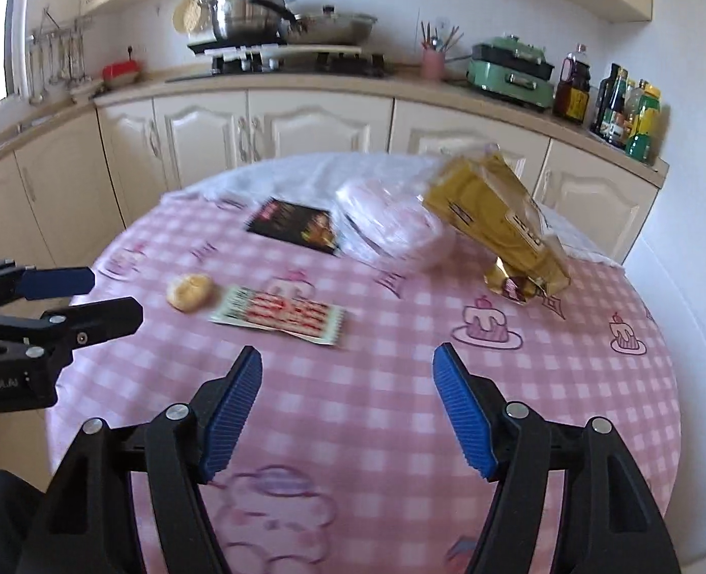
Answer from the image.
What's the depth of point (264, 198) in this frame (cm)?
31.8
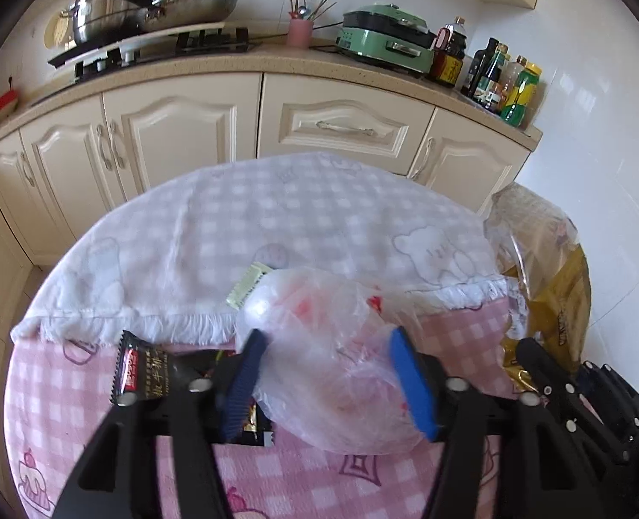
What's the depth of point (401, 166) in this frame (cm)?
65.9
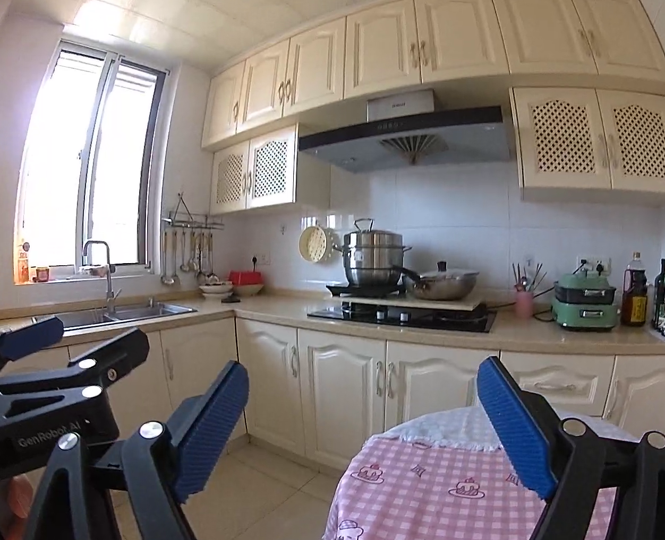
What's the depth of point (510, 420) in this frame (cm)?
9.1
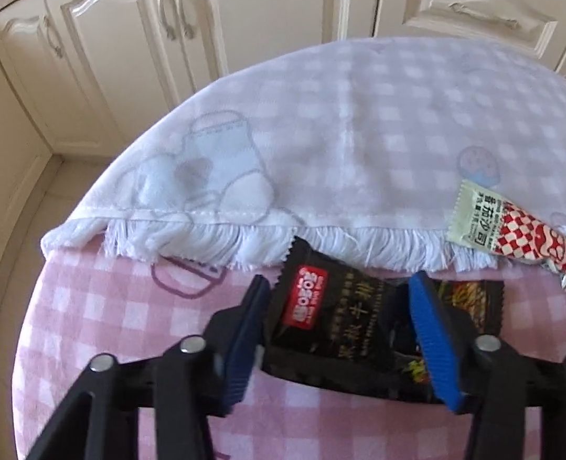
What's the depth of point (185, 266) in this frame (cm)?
13.8
